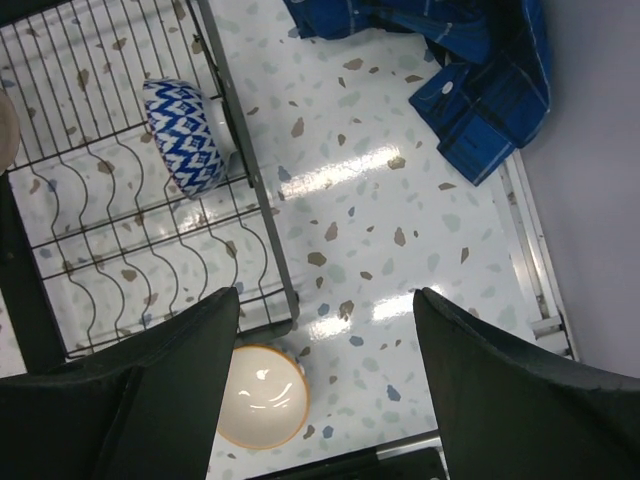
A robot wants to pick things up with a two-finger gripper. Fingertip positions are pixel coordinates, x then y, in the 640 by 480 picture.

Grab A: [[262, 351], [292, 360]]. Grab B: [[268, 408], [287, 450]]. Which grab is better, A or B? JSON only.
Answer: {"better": "B", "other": "too_narrow"}

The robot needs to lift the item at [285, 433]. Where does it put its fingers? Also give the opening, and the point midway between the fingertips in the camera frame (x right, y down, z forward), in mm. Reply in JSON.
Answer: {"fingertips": [[249, 392], [324, 415]], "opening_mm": 87, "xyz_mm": [-45, 175, 434]}

